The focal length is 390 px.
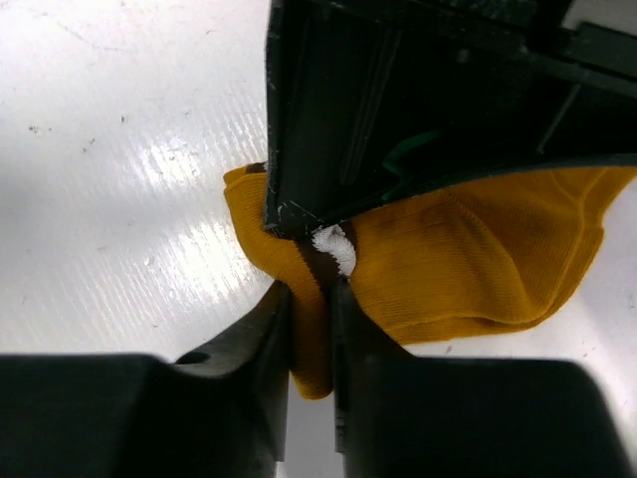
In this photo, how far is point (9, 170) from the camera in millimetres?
156

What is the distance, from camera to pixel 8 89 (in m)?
0.16

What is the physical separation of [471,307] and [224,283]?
95mm

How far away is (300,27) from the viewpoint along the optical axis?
0.08 metres

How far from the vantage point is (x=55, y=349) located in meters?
0.15

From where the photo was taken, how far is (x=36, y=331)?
15.3 centimetres

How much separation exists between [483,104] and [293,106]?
44 millimetres

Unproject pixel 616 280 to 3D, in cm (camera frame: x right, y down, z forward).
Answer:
(11.8, 1.8, 15.7)

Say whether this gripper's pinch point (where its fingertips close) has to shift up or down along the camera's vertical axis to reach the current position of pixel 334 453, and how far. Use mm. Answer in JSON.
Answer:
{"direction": "down", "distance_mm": 67}

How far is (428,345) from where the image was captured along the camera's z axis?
0.15 m

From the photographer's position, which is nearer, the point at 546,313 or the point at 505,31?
the point at 505,31

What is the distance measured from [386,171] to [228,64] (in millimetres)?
94

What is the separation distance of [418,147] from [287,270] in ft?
0.20

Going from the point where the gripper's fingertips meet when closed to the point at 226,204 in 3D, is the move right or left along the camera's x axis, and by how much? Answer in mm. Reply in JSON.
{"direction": "left", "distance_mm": 35}

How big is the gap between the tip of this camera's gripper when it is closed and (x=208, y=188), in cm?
5.7

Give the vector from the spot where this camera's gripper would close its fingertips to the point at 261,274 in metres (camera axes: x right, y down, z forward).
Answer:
(-0.021, -0.004, 0.006)

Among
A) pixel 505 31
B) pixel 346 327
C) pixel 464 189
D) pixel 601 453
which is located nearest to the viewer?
pixel 601 453

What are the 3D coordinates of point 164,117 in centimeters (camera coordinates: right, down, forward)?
(-6.6, -4.9, 15.8)

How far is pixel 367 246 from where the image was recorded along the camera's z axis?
151 mm

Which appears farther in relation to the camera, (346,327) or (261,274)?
(261,274)

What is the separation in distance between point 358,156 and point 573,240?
9.6 cm

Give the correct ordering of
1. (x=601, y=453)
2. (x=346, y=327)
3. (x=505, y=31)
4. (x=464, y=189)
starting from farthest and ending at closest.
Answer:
(x=464, y=189), (x=346, y=327), (x=505, y=31), (x=601, y=453)

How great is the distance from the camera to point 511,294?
0.465 feet

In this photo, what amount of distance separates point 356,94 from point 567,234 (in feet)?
0.34

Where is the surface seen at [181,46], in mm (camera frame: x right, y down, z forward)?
(-59, -78, 159)

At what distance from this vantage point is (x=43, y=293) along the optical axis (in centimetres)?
15.4
